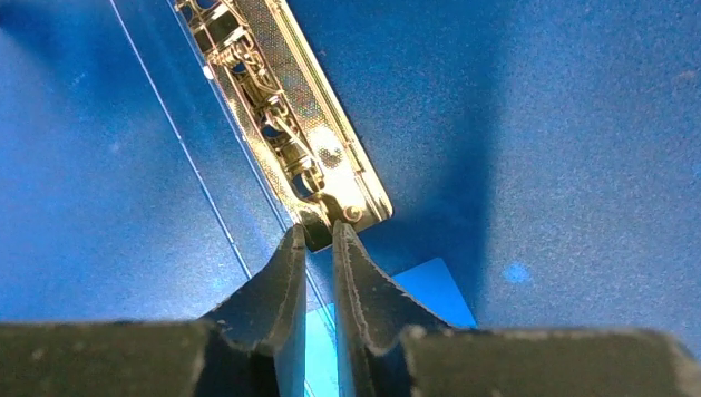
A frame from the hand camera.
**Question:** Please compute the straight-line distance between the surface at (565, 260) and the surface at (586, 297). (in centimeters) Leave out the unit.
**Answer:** 1.2

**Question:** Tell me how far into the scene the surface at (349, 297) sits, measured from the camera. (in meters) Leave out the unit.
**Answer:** 0.090

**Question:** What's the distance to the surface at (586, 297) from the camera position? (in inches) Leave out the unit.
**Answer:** 5.4

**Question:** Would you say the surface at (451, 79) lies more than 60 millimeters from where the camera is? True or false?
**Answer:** True

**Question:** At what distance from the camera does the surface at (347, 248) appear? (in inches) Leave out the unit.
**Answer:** 4.7

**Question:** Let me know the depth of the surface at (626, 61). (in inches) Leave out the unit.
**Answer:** 5.0

